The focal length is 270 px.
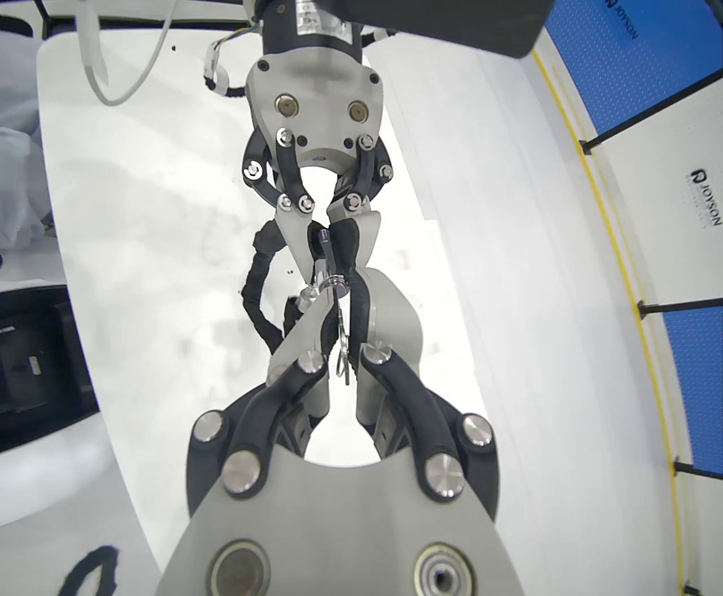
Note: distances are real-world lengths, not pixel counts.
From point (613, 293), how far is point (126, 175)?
298.7 cm

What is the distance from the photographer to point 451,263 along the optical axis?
1.41m

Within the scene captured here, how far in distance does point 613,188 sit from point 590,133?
21.28 inches

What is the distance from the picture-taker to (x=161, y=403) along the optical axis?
1.171ft

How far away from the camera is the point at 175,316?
38.1 centimetres

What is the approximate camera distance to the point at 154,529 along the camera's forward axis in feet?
1.07

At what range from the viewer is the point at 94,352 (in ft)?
1.10

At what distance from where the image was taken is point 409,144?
1.43 meters

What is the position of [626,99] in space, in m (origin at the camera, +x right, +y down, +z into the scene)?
(2.257, -1.536, 1.950)

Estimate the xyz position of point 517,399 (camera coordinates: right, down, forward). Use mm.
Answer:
(903, 625, 1424)

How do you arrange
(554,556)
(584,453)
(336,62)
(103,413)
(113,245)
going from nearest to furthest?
1. (336,62)
2. (103,413)
3. (113,245)
4. (554,556)
5. (584,453)

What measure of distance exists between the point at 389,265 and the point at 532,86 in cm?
268.0

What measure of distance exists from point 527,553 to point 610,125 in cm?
322.9

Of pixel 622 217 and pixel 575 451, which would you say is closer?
pixel 575 451

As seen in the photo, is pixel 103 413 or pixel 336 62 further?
pixel 103 413

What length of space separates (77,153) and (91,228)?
0.12 m

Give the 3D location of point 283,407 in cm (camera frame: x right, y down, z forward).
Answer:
(-1.9, 3.4, 7.4)

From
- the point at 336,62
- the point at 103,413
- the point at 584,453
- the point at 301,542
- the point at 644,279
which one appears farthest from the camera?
the point at 644,279

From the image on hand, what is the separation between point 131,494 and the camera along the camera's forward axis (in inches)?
12.77

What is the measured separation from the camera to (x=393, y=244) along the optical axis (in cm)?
50.6

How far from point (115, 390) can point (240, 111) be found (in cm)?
47.5

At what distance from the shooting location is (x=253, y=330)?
41.9 centimetres
